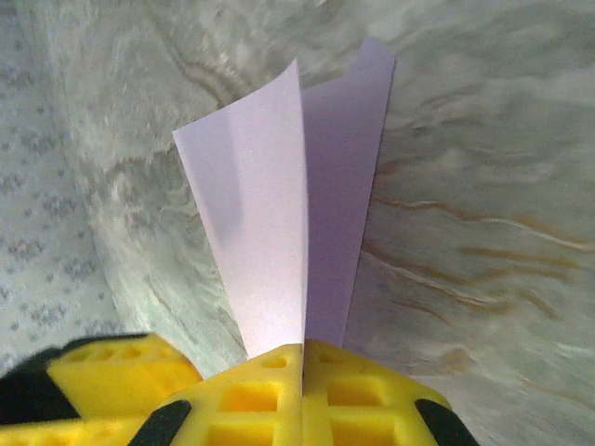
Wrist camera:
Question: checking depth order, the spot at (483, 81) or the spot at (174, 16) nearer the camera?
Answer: spot at (483, 81)

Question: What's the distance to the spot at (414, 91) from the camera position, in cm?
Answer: 8.2

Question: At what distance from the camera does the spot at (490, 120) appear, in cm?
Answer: 7.1

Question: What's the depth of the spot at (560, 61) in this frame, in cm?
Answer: 6.0

